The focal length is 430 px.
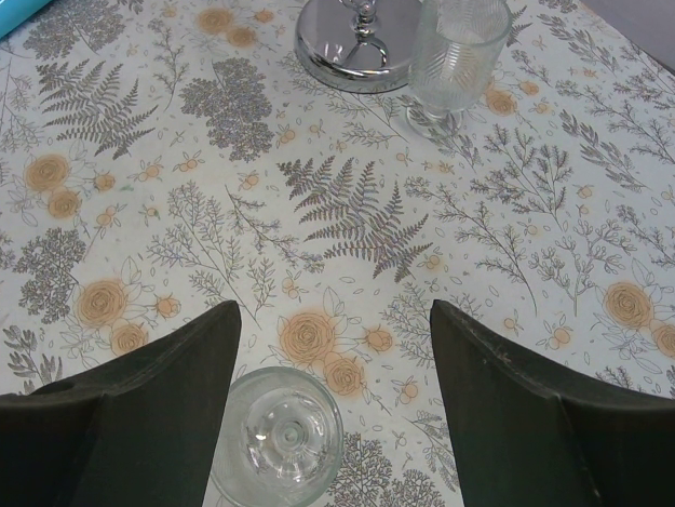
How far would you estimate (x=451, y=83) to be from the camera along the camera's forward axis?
1.101 feet

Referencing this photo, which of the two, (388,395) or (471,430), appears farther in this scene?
(388,395)

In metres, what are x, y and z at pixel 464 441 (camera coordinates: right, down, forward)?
(0.034, 0.050, 0.112)

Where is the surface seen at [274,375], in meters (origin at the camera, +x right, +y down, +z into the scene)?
(-0.032, 0.062, 0.214)

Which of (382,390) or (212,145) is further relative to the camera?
(212,145)

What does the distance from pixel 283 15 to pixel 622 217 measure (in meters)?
0.403

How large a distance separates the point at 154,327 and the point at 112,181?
5.82 inches

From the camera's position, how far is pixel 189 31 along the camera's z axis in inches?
18.10

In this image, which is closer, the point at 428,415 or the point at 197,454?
the point at 197,454

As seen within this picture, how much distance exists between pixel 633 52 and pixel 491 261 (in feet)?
1.003

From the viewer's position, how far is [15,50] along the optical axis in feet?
1.471

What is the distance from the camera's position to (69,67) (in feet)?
1.444

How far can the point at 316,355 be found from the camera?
32.9cm

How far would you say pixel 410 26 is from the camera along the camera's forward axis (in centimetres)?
43.5

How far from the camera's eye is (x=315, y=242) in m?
0.365

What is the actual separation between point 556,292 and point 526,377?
30.5cm

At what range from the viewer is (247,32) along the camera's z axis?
0.459m

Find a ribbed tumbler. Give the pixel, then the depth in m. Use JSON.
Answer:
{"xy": [456, 52], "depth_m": 0.309}

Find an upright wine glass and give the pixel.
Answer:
(278, 439)
